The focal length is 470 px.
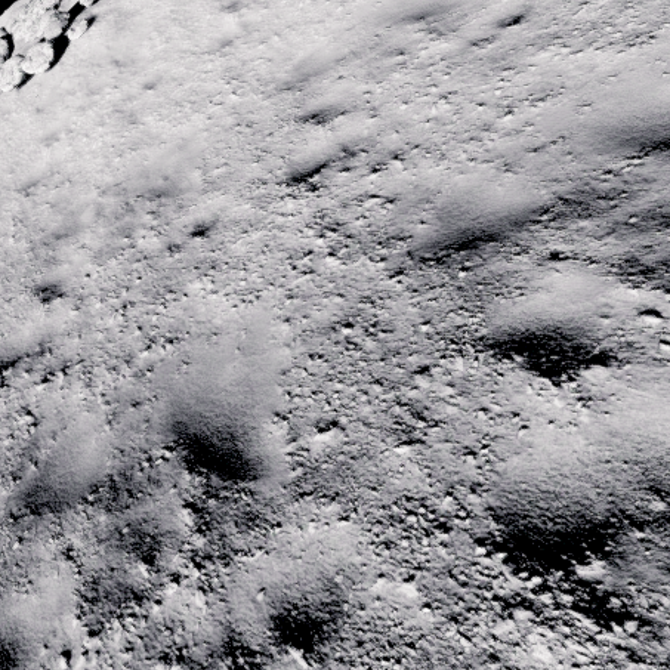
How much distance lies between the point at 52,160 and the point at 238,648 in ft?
27.7

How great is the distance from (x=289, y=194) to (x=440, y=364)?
283 cm

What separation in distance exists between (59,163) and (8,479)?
5.80m

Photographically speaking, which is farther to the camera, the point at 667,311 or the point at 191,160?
the point at 191,160

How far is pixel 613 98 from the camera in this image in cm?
380

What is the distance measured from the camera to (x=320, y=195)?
4807mm

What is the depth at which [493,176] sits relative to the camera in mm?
3937

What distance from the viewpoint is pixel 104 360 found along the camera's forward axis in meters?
4.85

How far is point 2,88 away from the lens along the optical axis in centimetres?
964

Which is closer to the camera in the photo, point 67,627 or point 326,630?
point 326,630

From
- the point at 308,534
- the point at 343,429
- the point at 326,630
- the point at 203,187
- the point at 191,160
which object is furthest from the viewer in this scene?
the point at 191,160

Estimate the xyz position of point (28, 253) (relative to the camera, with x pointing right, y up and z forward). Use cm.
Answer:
(-449, 120, 673)

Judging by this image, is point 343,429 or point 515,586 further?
point 343,429

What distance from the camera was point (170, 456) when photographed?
3.75m

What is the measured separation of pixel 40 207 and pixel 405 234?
6461 millimetres

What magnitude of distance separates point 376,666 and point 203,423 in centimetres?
208

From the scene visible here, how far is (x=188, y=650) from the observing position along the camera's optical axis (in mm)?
2823

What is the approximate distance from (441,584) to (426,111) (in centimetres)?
431

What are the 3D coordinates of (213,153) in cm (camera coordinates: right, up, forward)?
(-165, 248, 622)

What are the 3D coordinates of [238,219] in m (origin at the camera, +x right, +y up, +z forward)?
(-1.08, 1.30, 5.18)

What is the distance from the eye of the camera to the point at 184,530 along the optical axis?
330cm

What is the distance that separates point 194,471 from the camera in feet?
11.7

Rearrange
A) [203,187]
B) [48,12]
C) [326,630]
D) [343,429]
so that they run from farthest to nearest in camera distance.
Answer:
[48,12] > [203,187] > [343,429] > [326,630]
